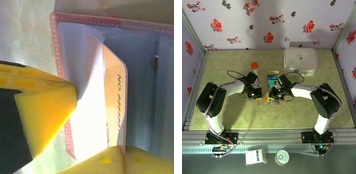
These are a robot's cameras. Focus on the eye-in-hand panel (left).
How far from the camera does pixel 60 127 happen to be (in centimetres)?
13.4

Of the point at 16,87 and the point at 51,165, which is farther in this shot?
the point at 51,165

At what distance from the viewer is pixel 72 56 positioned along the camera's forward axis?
0.142 meters

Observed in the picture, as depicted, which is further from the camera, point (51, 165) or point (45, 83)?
point (51, 165)

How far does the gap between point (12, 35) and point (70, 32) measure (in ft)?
0.275

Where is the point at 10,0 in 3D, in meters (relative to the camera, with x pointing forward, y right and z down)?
(0.183, -0.057, -0.065)

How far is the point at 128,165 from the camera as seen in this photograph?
76mm

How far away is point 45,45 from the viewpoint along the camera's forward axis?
0.549ft

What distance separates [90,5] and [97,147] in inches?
3.28

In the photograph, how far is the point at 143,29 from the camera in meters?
0.097

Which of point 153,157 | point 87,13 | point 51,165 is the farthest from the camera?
point 51,165

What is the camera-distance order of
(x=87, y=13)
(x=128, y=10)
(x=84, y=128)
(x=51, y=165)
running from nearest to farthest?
(x=128, y=10)
(x=87, y=13)
(x=84, y=128)
(x=51, y=165)

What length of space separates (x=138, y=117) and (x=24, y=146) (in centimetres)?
5.5

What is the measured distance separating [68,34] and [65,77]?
3.1 centimetres

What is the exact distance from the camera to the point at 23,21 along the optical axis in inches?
7.06

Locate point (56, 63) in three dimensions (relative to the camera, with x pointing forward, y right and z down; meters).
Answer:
(0.164, -0.020, -0.016)

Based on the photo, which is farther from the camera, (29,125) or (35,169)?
(35,169)

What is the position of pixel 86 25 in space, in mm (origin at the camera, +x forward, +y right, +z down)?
(124, 0, -32)

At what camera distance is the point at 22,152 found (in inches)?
4.74

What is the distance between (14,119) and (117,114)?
0.046 meters

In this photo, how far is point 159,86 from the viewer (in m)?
0.098

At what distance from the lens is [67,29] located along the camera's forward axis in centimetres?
13.9

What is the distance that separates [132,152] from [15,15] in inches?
5.71
